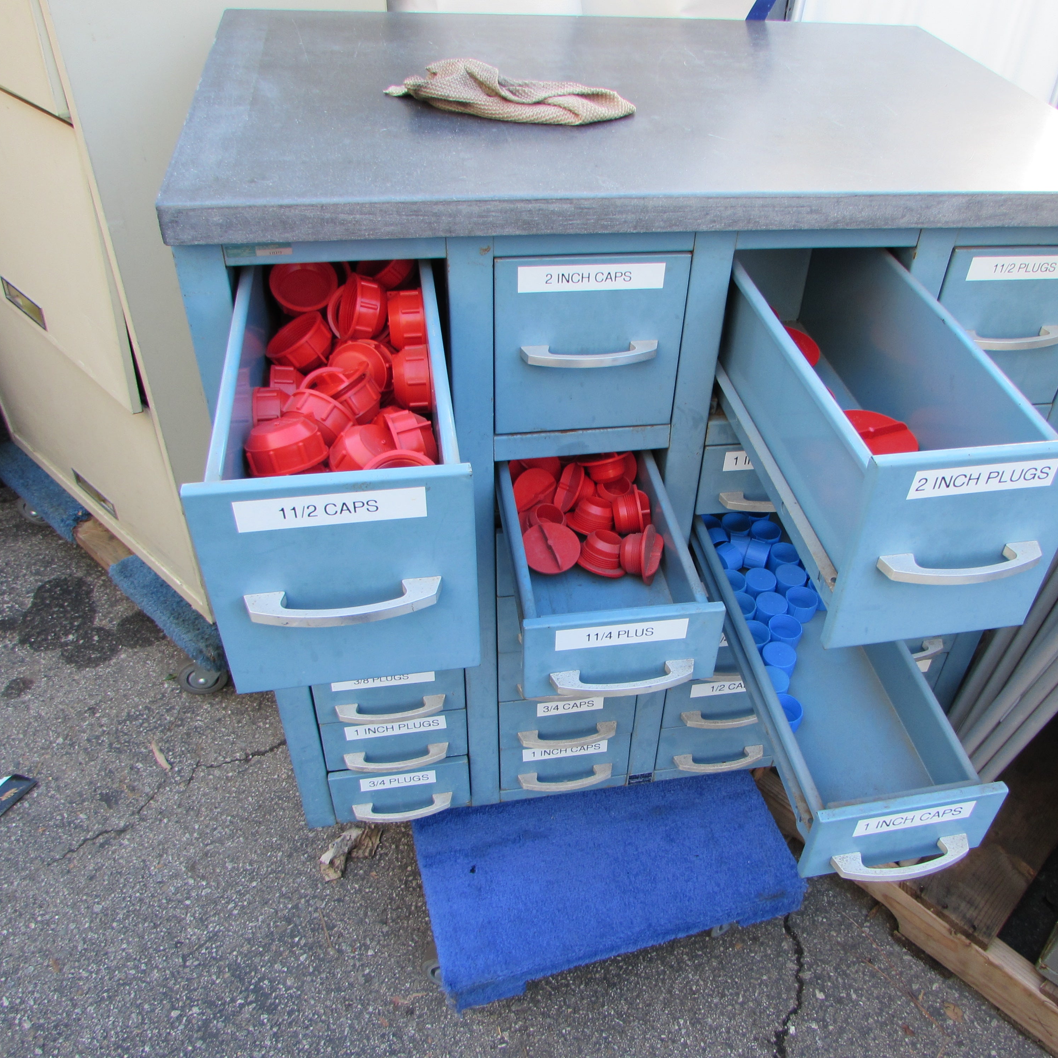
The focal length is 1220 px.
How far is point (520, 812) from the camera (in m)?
1.467
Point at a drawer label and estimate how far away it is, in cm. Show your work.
Position in the image: (330, 510)
Edges: (233, 517), (426, 501)
Span in the image = sqrt((426 - 233)**2 + (517 - 501)**2) = 194 px
Physical span ~ 13.7 cm
Depth = focal length * physical span / span in the image = 1220 * 13.7 / 194 = 86.2 cm
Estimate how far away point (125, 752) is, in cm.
165.4
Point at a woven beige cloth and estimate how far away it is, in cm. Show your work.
Position in the image: (511, 96)
Edges: (387, 88), (632, 110)
Span in the image = sqrt((632 - 387)**2 + (110 - 88)**2) = 246 px
Physical span ~ 22.8 cm
Depth = focal length * physical span / span in the image = 1220 * 22.8 / 246 = 113.1 cm
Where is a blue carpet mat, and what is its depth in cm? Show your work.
Position in the image: (597, 876)
Edges: (430, 910), (783, 840)
Span in the image = sqrt((783 - 430)**2 + (910 - 840)**2) = 360 px
Physical span ~ 41.0 cm
Depth = focal length * physical span / span in the image = 1220 * 41.0 / 360 = 138.9 cm
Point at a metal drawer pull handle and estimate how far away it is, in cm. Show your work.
Position in the image: (344, 615)
Edges: (248, 615), (436, 599)
Span in the image = sqrt((436 - 248)**2 + (615 - 599)**2) = 189 px
Physical span ~ 13.8 cm
Depth = focal length * physical span / span in the image = 1220 * 13.8 / 189 = 89.1 cm
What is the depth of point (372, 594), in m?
0.918
